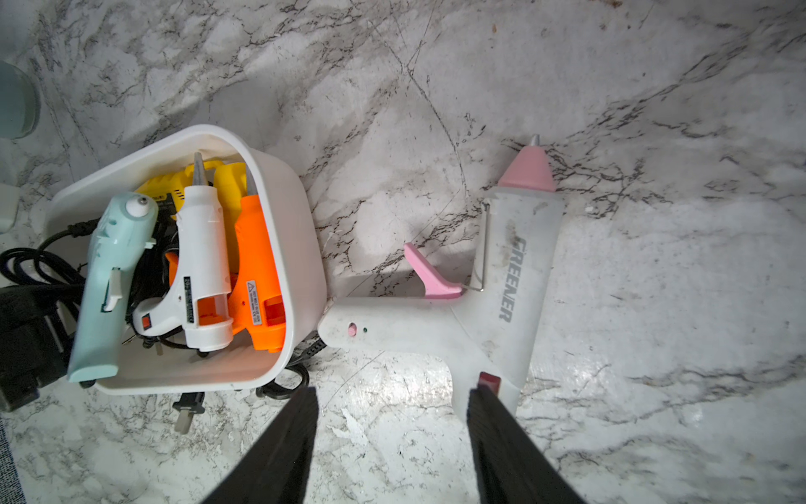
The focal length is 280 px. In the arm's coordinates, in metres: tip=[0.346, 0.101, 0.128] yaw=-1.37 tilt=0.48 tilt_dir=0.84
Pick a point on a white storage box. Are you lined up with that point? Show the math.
White storage box: at (300, 244)
Spot straight below the gripper: (435, 321)
Gap right in the image ≈ -0.092 m
Gap up in the image ≈ 0.042 m
Image right, in the arm's axes = (cos(yaw), sin(yaw)) = (cos(-1.37), sin(-1.37)) = (0.199, -0.980)
Image up, in the arm's axes = (-sin(yaw), cos(yaw)) = (0.980, 0.199)
Move = gap right × image right + gap up × image up = -0.092 × (0.199, -0.980) + 0.042 × (0.980, 0.199) = (0.023, 0.099) m
Goal = tip + move = (0.346, 0.101) + (0.023, 0.099) = (0.369, 0.200) m
Length of the move = √(0.023² + 0.099²) = 0.102 m
Lined up (within 0.02 m)? 0.102 ≥ 0.02, so no
